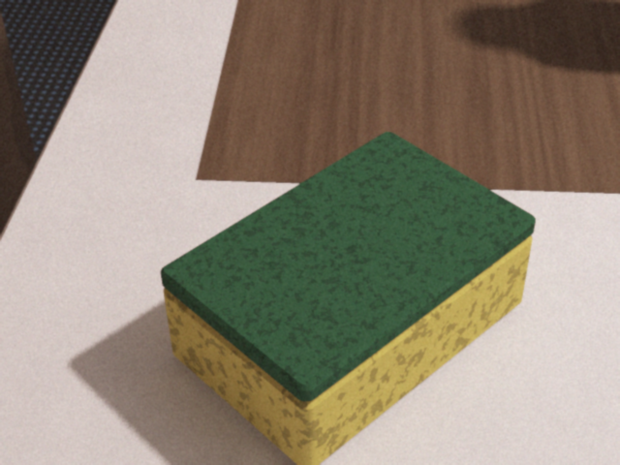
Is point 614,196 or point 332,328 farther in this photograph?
point 614,196

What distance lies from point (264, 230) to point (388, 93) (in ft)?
0.413

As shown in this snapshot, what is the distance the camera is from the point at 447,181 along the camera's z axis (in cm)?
30.3

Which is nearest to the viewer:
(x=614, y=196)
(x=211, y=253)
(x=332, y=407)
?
(x=332, y=407)

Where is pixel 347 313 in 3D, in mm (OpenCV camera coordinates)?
(9, 20, 265)

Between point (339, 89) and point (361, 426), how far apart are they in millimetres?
160

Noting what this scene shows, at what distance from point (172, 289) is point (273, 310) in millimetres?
29

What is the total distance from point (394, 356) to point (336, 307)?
2.0cm

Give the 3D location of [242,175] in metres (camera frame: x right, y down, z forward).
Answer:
(-0.023, -0.019, 0.360)

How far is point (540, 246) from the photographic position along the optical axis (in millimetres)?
332

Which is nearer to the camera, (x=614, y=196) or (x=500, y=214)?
(x=500, y=214)

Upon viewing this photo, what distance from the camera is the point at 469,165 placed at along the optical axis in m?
0.363

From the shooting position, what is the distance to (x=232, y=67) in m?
0.410

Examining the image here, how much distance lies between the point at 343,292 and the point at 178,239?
0.085 meters

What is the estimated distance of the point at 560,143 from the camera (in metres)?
0.371

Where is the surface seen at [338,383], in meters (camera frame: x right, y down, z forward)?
(0.007, 0.037, 0.257)

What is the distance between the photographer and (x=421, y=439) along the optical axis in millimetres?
278

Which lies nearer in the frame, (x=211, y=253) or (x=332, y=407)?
(x=332, y=407)

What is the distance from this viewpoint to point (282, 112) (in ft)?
1.270

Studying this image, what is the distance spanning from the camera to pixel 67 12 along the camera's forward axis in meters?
2.269

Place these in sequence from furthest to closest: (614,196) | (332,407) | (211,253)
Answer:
(614,196) > (211,253) > (332,407)

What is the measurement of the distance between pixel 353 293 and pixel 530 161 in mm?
121

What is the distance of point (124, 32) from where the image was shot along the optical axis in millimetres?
431
